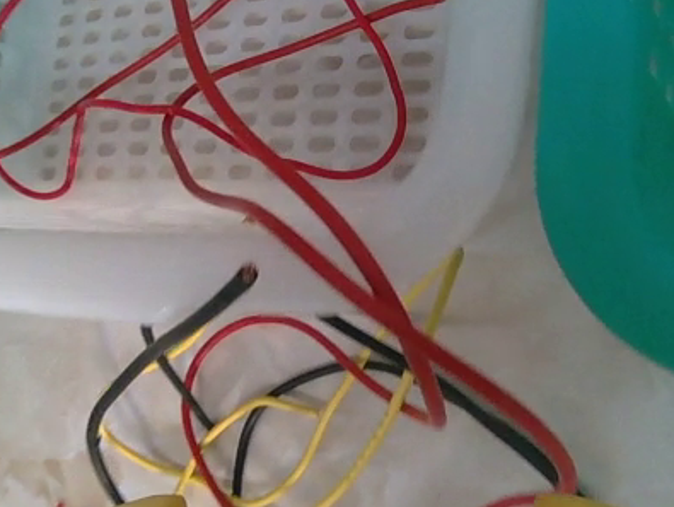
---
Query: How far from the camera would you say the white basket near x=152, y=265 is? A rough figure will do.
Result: 13cm
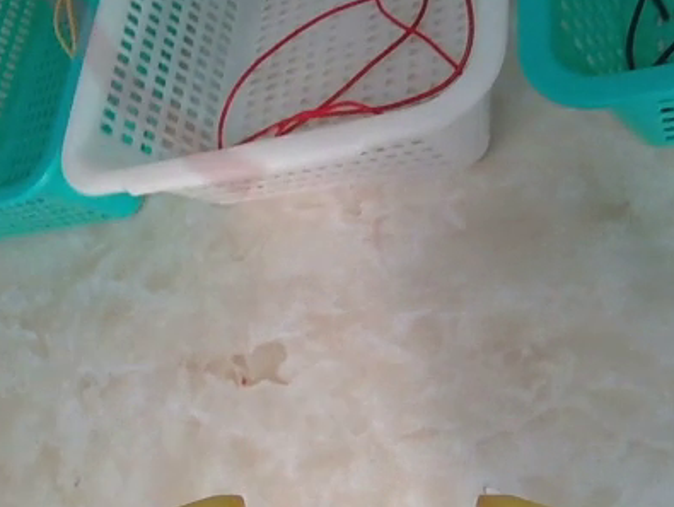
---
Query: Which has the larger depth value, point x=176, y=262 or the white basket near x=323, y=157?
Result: Point x=176, y=262
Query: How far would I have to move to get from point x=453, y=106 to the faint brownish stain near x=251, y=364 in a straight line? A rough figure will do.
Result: 21cm
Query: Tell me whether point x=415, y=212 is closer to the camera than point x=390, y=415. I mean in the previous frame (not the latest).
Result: Yep
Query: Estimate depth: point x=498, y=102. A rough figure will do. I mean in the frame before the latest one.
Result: 11cm
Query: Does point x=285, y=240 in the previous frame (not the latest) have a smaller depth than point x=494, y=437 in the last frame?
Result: Yep
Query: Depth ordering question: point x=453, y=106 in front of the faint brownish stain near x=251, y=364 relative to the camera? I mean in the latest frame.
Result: Yep
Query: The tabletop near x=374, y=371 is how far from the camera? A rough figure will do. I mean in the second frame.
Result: 37cm
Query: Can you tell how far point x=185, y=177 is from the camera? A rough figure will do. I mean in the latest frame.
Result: 34cm
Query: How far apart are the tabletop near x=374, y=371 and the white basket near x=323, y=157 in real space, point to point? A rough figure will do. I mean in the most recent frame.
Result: 13cm
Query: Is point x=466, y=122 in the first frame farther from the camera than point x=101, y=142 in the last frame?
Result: Nope
